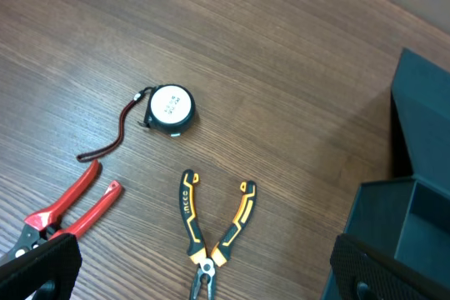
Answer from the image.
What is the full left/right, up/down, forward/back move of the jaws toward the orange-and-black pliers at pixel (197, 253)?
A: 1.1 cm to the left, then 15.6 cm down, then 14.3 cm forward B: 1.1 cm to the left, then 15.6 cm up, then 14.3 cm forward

A

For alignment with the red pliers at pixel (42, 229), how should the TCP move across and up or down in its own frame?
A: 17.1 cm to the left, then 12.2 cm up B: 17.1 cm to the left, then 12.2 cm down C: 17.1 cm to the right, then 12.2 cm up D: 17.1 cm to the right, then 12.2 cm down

B

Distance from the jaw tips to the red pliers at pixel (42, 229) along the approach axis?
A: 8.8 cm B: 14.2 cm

B

